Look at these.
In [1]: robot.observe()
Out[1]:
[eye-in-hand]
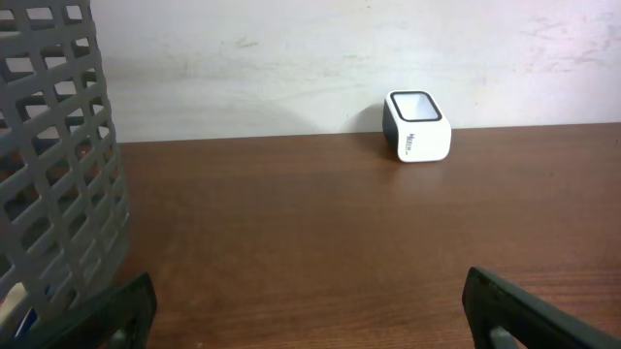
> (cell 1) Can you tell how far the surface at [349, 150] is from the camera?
565 millimeters
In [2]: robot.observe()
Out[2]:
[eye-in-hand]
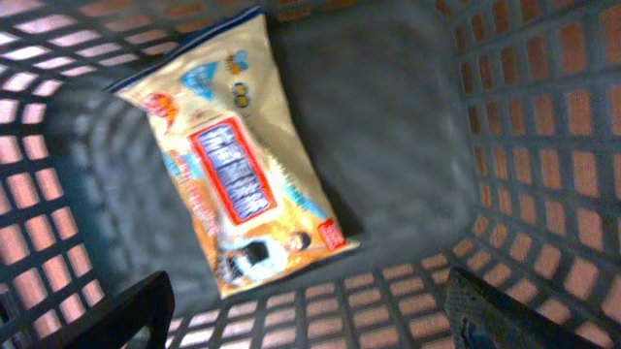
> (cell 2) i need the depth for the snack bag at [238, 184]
259 millimeters
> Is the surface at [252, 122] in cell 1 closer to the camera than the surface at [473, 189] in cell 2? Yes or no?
no
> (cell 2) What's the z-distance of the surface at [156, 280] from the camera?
86 millimeters
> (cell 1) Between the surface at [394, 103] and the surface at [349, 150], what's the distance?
113 millimeters
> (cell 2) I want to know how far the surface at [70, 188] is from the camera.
279 millimeters
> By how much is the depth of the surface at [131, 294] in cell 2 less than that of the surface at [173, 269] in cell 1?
251 millimeters
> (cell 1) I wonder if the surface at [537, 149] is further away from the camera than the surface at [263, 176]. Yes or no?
yes
